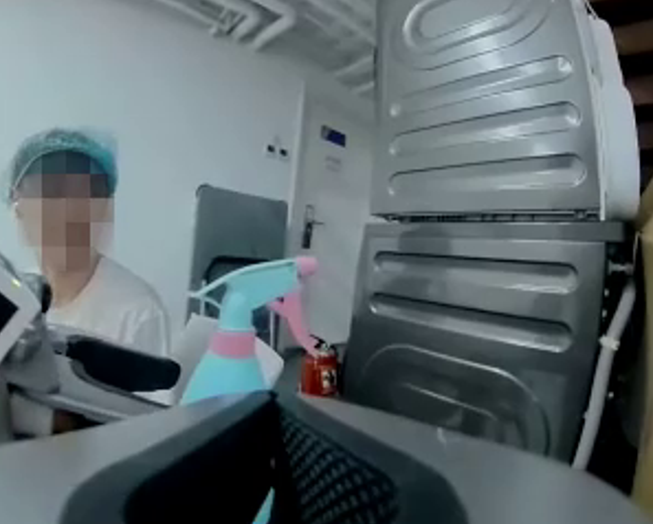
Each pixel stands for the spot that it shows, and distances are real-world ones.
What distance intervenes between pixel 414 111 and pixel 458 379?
0.56 meters

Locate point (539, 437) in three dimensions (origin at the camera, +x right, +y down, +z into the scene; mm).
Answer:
(363, 295, 497)

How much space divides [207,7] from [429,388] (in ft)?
7.58

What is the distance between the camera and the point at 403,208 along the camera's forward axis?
2.336 feet

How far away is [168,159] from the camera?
67.75 inches

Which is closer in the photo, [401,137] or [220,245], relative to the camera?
[401,137]

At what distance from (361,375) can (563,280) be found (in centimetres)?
47.0

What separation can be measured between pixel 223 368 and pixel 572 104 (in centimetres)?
65.1

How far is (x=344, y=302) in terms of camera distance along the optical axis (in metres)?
2.85

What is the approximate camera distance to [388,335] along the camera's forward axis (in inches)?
28.80

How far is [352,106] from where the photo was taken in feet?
9.00

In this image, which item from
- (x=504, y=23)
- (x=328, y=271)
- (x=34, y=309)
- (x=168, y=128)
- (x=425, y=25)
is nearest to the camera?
(x=34, y=309)

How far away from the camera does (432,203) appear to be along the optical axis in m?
0.67

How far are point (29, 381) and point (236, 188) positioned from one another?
2.08m

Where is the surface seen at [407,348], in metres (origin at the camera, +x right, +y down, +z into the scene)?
(0.172, 0.183, 0.697)

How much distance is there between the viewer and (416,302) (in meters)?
0.69

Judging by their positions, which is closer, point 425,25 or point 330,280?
point 425,25

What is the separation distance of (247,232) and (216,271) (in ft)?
1.01

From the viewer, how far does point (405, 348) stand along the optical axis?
69.8cm

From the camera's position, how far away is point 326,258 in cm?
265.8

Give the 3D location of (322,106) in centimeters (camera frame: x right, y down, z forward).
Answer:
(-1.3, -123.9, 250.1)

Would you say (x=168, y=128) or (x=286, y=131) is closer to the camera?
(x=168, y=128)

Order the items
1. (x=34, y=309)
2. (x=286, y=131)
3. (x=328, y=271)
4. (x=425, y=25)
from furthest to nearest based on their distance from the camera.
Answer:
(x=328, y=271) > (x=286, y=131) > (x=425, y=25) > (x=34, y=309)
